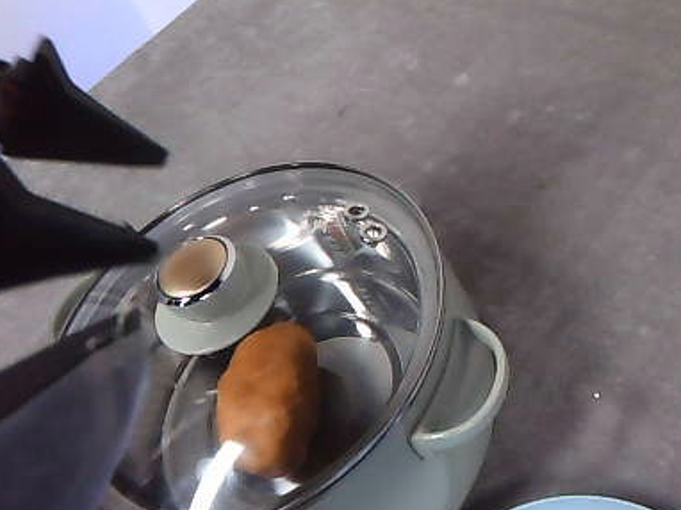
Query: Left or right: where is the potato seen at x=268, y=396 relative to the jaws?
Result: left
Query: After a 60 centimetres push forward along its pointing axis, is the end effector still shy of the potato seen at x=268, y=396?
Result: no
